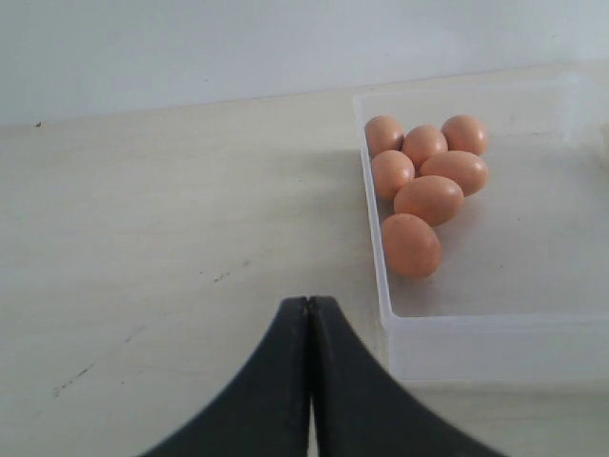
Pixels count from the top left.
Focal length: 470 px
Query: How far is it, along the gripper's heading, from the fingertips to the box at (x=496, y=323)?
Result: Around 101 millimetres forward.
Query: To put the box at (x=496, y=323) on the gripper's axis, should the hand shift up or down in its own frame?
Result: It's down.
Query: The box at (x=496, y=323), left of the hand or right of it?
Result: Right.
